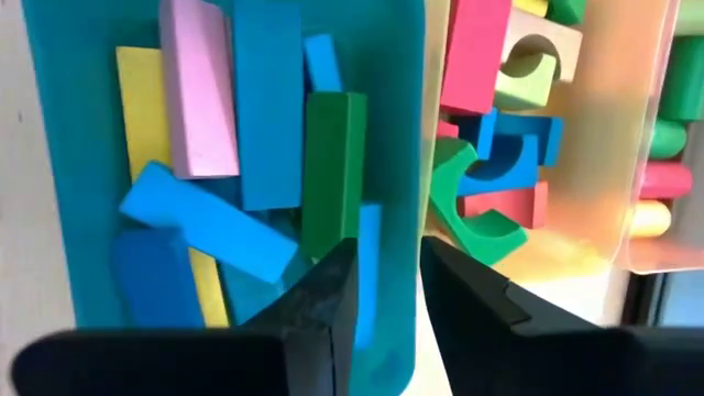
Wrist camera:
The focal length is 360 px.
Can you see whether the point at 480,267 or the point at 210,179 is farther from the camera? The point at 210,179
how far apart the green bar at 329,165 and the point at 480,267 About 9.3 centimetres
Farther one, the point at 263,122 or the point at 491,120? The point at 491,120
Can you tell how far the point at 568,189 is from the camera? About 22.1 centimetres
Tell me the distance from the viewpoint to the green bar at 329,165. About 16.1 centimetres
